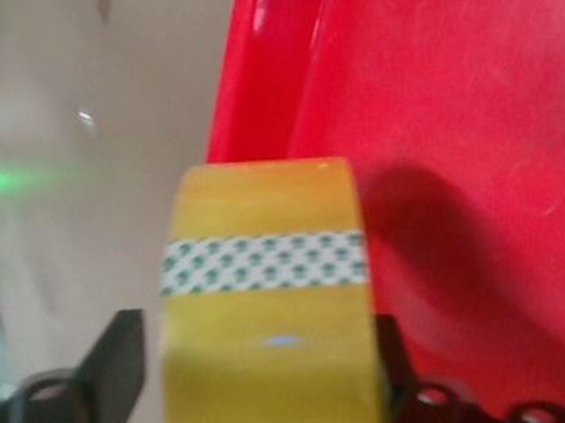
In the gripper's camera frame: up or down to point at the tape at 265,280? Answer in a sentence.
The gripper should go up.
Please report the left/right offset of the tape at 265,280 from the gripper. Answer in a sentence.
I'd say 0.3 cm right.
